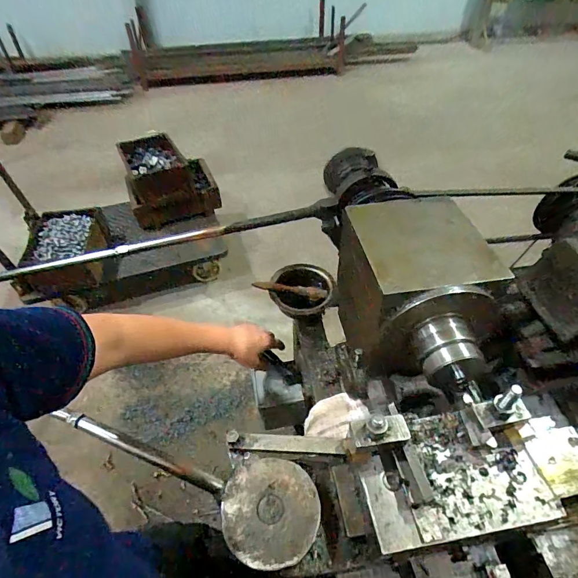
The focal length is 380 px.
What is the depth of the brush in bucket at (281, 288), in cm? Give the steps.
Edges: (251, 285), (327, 295)
Actual size ≈ 15.6 cm
Apparent size = √((327 - 251)² + (295 - 285)²) = 77 px
Distance = focal length × actual size / apparent size = 380 × 15.6 / 77 = 77.0 cm
